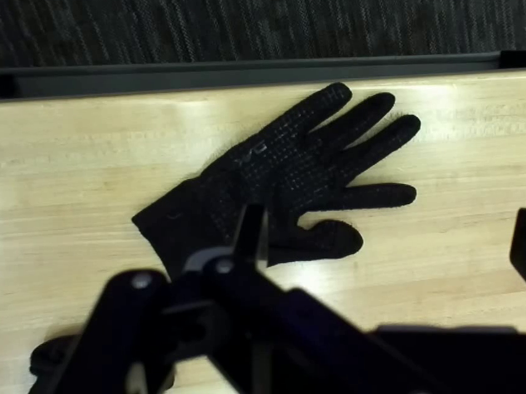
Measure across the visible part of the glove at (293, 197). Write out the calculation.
Real size ≈ 12.1 cm
Edges: (252, 136), (334, 258)
Size in pixels = √((334 - 252)² + (258 - 136)²) = 147 px
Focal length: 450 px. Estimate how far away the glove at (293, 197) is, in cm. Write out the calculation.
Depth = focal length · real size / size in pixels = 450 · 12.1 / 147 = 37.0 cm
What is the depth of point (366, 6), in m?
1.139
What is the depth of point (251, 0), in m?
1.095
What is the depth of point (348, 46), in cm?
116.3
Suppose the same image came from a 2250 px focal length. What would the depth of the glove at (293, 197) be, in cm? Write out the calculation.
Depth = focal length · real size / size in pixels = 2250 · 12.1 / 147 = 185.2 cm
